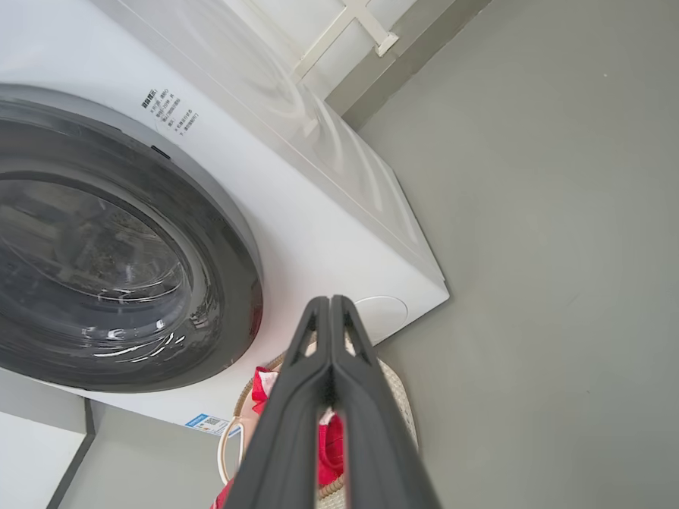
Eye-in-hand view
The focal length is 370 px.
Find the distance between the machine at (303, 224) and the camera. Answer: about 47.6 centimeters
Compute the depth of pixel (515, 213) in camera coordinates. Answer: about 63.7 centimeters
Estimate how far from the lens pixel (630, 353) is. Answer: about 41.8 centimeters
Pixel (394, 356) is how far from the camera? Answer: about 64.9 centimeters
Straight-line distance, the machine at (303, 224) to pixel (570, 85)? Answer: about 57.5 centimeters
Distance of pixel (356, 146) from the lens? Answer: about 79.4 centimeters
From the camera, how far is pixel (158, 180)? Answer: about 36.4 centimeters
